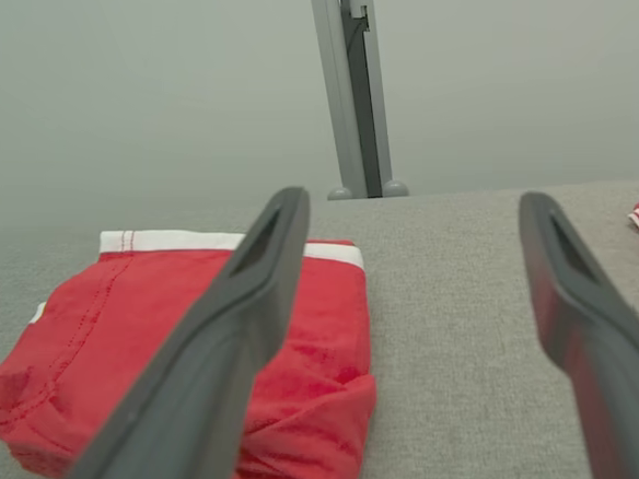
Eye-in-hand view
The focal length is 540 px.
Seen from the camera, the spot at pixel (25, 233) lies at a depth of 53.3 cm.
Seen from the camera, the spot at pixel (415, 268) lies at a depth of 36.3 cm.
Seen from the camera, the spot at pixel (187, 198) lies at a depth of 89.3 cm.
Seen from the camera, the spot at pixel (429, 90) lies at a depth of 76.5 cm.
